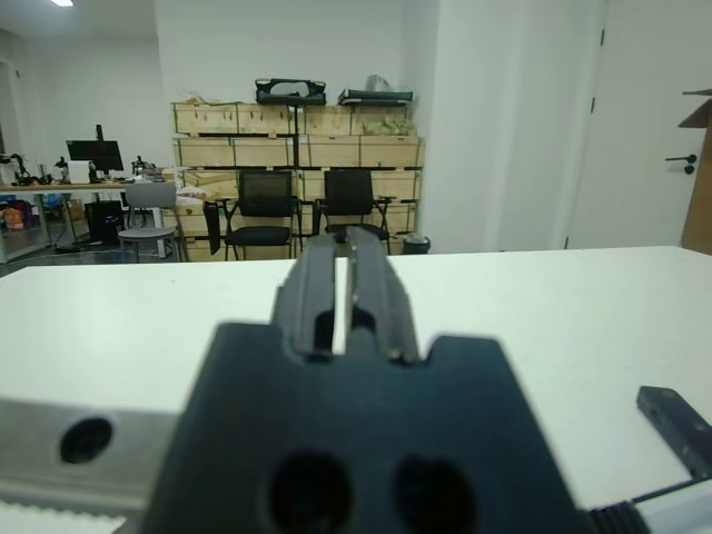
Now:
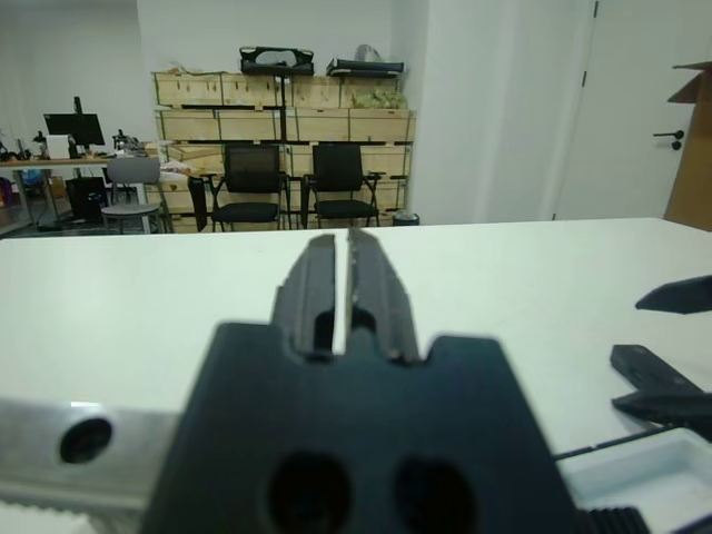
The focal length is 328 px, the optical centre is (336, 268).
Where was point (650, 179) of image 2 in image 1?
[663, 203]
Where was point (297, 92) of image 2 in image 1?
[309, 121]
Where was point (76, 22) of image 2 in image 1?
[99, 55]
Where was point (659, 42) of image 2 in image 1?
[667, 69]
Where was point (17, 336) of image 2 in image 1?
[41, 370]
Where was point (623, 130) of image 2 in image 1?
[634, 155]
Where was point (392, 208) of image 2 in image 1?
[402, 231]
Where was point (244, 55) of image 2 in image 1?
[259, 86]
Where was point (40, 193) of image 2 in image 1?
[59, 215]
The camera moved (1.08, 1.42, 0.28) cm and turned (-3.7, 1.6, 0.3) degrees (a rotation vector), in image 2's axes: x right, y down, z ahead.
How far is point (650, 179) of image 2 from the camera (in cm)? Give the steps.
In image 1: (663, 203)
Lens distortion: too large to triangulate
Depth by eye ≈ 186.6 cm
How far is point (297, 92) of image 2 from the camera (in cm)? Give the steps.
In image 1: (309, 121)
Lens distortion: small
With the camera's turn undone = (309, 121) rotated by (3.7, -1.6, -0.3) degrees = (298, 94)
Shift in y = 94 - 92 = 2 px, too small to triangulate
Depth by eye ≈ 255.6 cm
